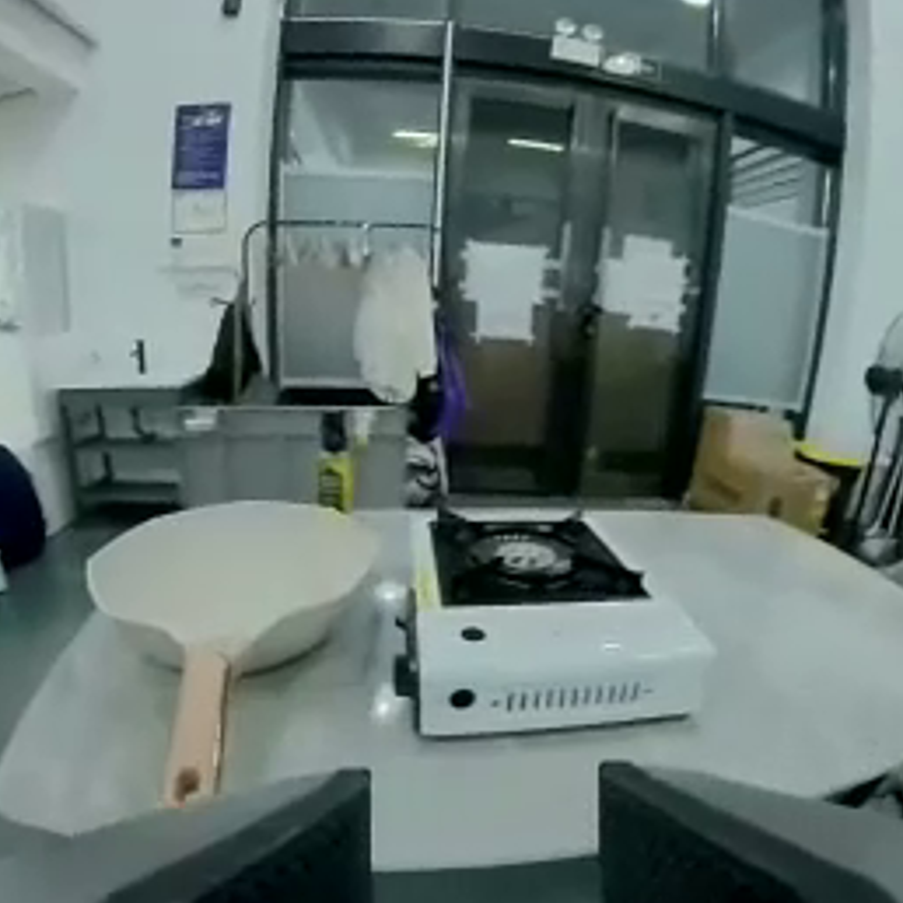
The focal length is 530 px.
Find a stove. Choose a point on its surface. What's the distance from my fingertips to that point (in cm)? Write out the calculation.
Where the fingertips would meet: at (525, 760), depth ≈ 11.0 cm
Stove: at (537, 624), depth ≈ 45.9 cm
Forward = object depth − fingertip depth = 45.9 − 11.0 = 34.9 cm
Right of the fingertips ≈ 3.4 cm
Down from the fingertips ≈ 4.1 cm
Distance = √(forward² + right² + down²) = √(34.9² + 3.4² + 4.1²) = 35.3 cm
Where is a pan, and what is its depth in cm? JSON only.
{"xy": [225, 586], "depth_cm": 60.7}
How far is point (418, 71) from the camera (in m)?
2.41
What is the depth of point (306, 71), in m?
2.35
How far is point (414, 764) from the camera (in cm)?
40.1
